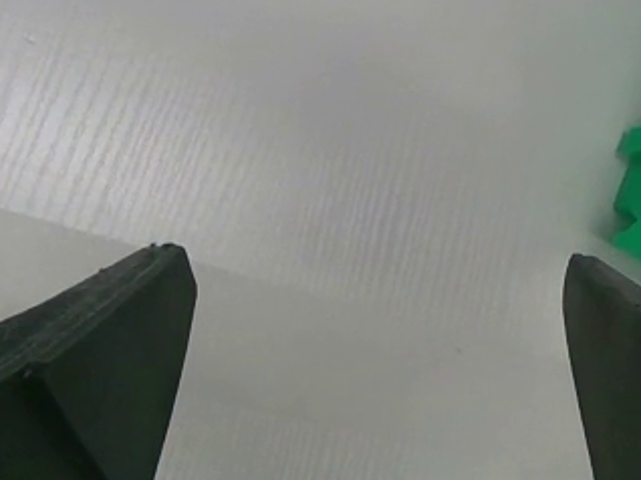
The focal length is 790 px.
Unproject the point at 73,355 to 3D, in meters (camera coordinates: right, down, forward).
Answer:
(-0.030, 0.014, 0.102)

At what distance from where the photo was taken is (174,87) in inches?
12.18

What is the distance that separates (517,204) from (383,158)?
0.07m

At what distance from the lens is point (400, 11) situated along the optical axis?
0.34 m

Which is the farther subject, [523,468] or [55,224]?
[523,468]

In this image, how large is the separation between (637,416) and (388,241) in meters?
0.24

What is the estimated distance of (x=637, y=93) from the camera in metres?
0.38

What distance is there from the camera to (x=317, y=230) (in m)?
0.33

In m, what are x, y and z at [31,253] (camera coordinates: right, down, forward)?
(-0.102, 0.004, 0.294)

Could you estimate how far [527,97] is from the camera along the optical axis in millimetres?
357

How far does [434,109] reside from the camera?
13.47 inches

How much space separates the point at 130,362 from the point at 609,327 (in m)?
0.07

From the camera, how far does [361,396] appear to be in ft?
1.08

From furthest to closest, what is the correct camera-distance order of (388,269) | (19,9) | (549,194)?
(549,194) → (388,269) → (19,9)

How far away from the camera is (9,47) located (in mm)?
292

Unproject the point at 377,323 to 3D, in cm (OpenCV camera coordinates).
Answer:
(2.5, 3.4, 33.2)

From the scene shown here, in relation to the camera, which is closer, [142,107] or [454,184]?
[142,107]

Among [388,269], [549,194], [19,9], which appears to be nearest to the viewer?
[19,9]

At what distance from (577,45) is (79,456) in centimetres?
32.7

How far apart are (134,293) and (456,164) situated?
0.799 ft

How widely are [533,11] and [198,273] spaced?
0.20 m

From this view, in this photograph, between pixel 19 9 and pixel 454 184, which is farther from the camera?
pixel 454 184

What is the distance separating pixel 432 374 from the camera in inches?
13.36
